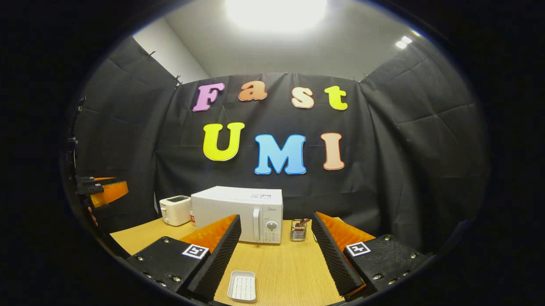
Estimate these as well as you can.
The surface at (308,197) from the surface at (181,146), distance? 107.3 centimetres
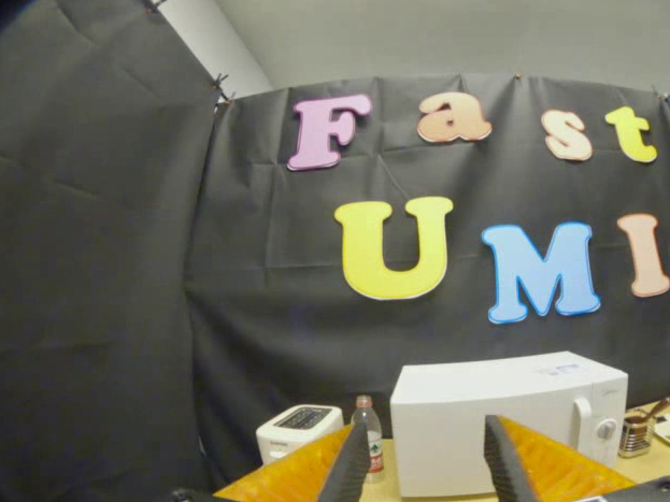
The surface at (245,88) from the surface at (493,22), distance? 177.0 centimetres
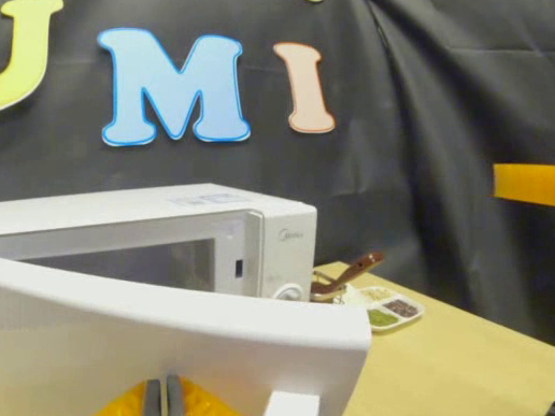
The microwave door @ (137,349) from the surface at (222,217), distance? 25.5 centimetres
